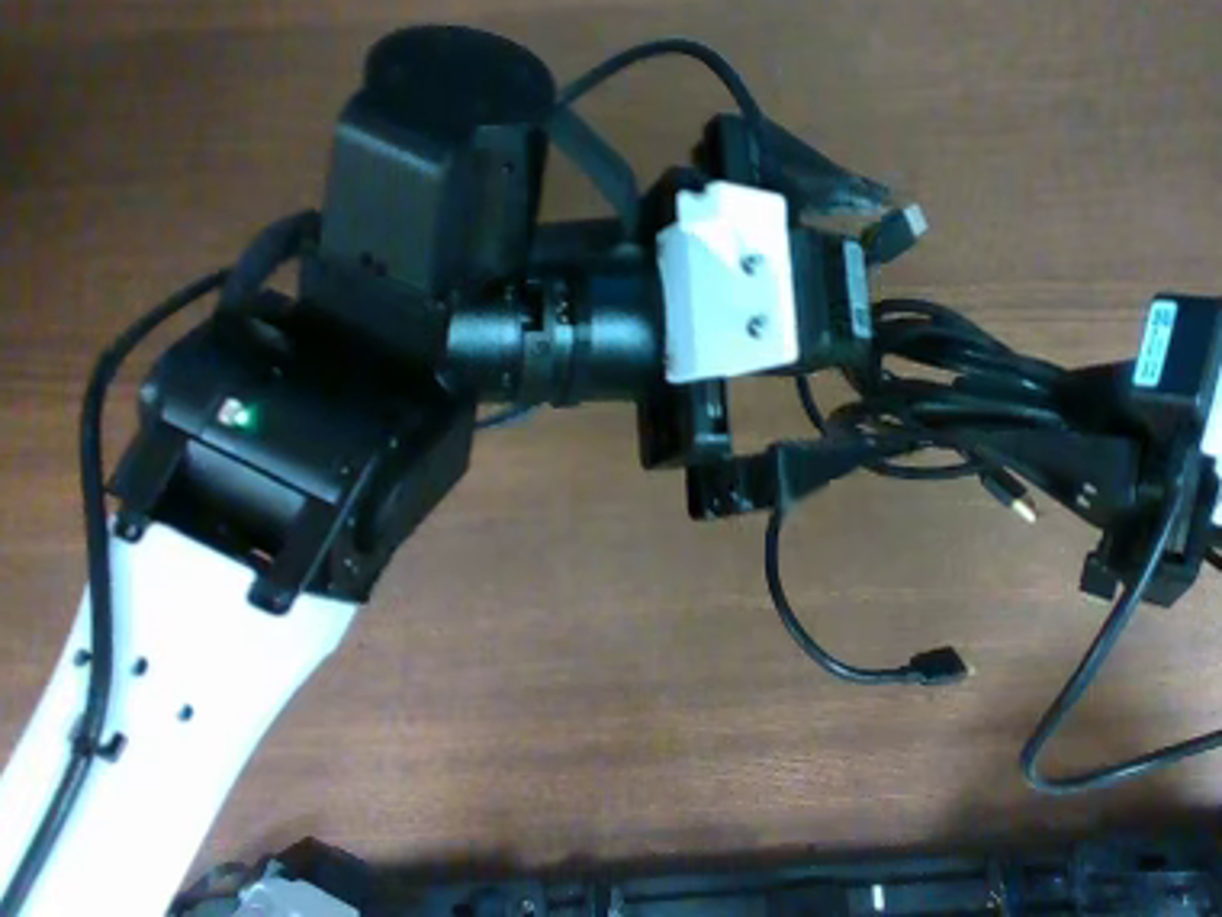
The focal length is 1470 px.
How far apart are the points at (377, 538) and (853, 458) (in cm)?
17.5
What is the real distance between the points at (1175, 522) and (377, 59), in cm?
31.3
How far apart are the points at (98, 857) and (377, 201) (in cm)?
19.3
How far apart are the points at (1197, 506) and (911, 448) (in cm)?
10.2
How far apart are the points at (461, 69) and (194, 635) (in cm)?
17.9
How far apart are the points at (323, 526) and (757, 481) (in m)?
0.161
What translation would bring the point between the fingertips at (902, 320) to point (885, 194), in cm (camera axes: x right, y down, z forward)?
-0.6, -4.8, -0.3
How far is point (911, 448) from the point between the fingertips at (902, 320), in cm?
5.2
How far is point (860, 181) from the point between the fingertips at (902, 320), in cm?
5.6
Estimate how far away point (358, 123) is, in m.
0.412
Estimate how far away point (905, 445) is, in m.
0.539
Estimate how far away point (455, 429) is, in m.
0.444
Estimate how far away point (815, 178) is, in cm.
53.7
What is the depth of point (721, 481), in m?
0.525
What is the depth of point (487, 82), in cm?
43.7
